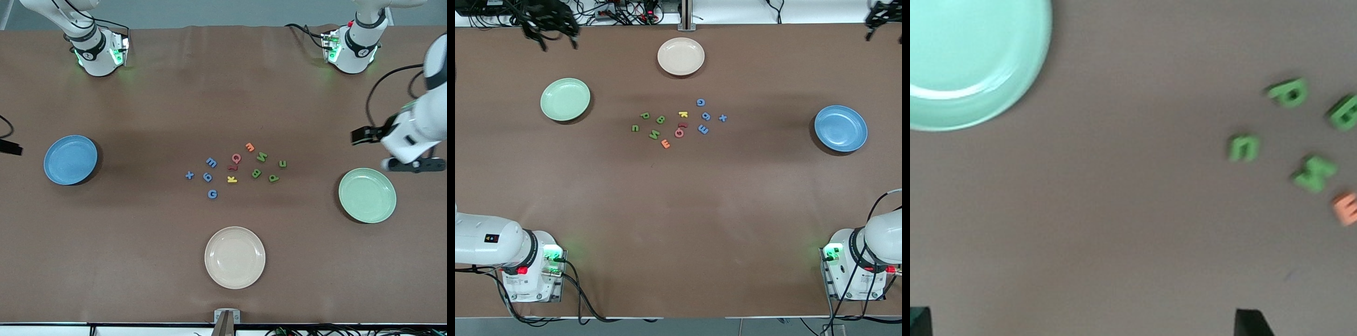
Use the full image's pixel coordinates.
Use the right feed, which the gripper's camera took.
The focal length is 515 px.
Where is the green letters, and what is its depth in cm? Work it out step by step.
Location: (1314, 172)
Endpoints: (1303, 187), (1323, 159)
Span in the image = √((1323 − 1303)² + (187 − 159)²) = 34 px
Real span ≈ 3.4 cm
Depth = focal length × real span ÷ span in the image = 515 × 3.4 ÷ 34 = 51.5 cm
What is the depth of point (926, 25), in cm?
44.3
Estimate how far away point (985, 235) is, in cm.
52.4
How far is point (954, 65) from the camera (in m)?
0.456
